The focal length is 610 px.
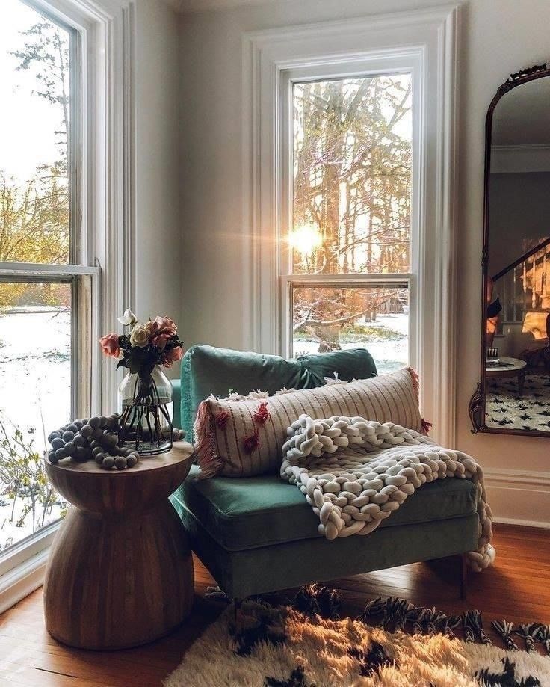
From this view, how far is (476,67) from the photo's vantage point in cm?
278

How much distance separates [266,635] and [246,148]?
2224 millimetres

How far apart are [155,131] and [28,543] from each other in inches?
75.5

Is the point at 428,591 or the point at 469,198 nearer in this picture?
the point at 428,591

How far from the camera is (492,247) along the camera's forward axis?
110 inches

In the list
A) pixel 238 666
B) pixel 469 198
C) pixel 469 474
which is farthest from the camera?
pixel 469 198

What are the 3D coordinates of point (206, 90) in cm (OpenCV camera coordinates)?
(-35, -130, 314)

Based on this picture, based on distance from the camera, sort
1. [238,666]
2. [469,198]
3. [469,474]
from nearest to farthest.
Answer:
[238,666], [469,474], [469,198]

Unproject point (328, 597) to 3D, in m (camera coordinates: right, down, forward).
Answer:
(0.18, 0.88, 2.11)

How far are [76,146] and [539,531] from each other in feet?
8.62

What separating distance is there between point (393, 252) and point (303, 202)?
0.52 m

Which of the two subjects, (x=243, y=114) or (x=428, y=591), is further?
(x=243, y=114)

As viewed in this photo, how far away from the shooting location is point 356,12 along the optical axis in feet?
9.49

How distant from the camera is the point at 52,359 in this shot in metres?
2.41

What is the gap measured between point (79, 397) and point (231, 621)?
1.13 metres

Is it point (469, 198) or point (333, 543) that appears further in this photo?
point (469, 198)

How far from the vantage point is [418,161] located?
290 centimetres

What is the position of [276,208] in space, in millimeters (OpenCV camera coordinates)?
(9, -681, 3086)

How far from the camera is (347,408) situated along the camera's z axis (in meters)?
2.26

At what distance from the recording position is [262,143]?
306 centimetres

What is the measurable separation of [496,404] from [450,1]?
1.85 m

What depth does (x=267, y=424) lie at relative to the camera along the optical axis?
213 centimetres

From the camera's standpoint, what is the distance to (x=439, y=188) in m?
2.82
